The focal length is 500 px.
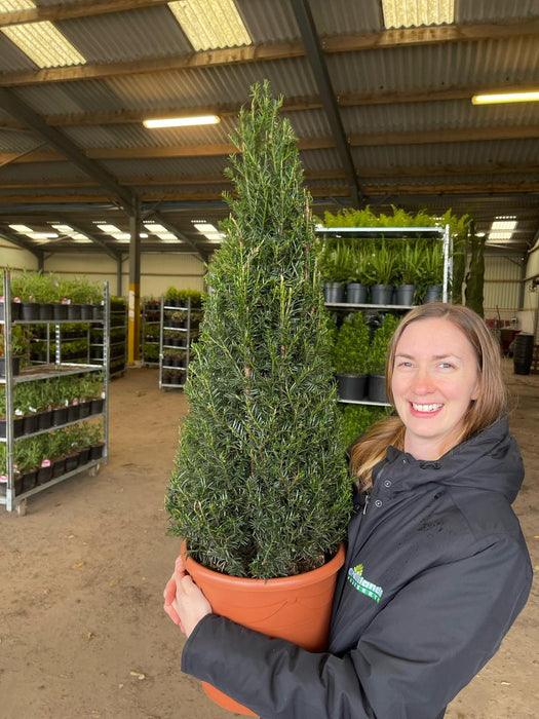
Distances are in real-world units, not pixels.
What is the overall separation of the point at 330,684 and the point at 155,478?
4.51 m

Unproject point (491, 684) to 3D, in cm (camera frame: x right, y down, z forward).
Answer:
(105, 154, 237)

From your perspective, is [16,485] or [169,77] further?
[169,77]

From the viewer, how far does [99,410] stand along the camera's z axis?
16.5ft

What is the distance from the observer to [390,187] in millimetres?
10992

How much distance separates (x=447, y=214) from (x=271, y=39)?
419 cm

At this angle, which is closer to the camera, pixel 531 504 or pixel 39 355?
pixel 531 504

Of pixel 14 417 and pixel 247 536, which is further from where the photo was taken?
pixel 14 417

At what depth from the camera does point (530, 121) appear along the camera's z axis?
7.95 meters

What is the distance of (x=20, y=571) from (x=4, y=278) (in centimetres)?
212

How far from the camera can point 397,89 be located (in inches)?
287

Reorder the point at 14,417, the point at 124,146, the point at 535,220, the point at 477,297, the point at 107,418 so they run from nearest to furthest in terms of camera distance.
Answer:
the point at 14,417
the point at 107,418
the point at 477,297
the point at 124,146
the point at 535,220

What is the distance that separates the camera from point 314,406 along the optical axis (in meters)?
0.96

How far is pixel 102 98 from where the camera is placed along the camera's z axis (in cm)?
817

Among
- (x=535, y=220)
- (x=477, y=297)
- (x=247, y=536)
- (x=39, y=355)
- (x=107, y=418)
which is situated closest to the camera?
(x=247, y=536)

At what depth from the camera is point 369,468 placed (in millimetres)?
1146

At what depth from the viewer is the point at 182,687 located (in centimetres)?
229

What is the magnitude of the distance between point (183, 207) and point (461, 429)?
42.7ft

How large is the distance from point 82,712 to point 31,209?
14.9 m

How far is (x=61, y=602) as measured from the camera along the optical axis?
2.91 meters

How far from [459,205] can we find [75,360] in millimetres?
10007

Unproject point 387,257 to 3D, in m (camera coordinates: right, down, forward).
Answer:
(0.94, -0.81, 3.98)

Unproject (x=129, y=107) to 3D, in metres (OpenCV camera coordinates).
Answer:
(-2.33, -4.21, 8.37)
